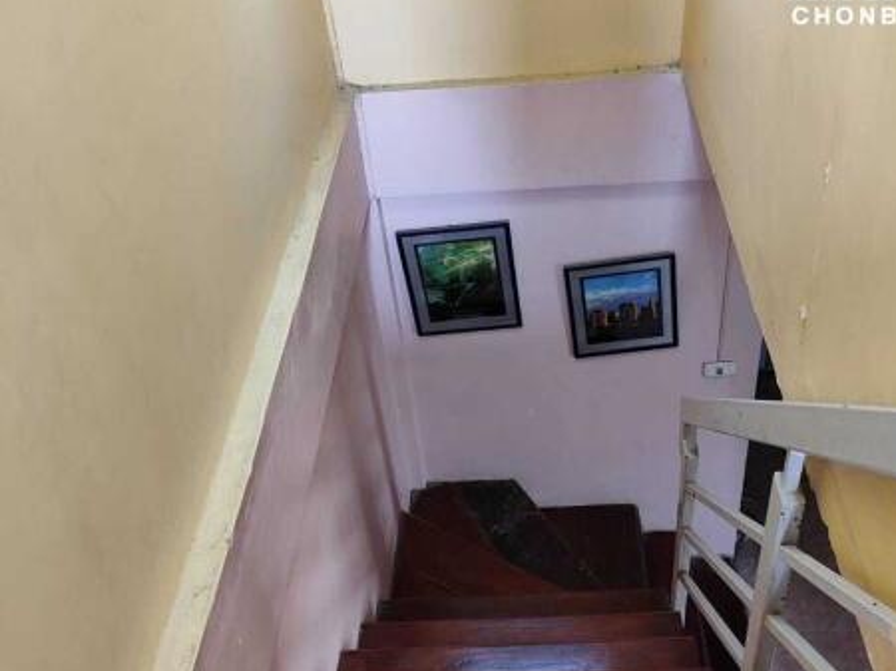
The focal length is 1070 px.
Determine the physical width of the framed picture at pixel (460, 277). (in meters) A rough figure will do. It measures about 0.5 m.
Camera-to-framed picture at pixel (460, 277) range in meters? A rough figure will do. 4.0 m or so.
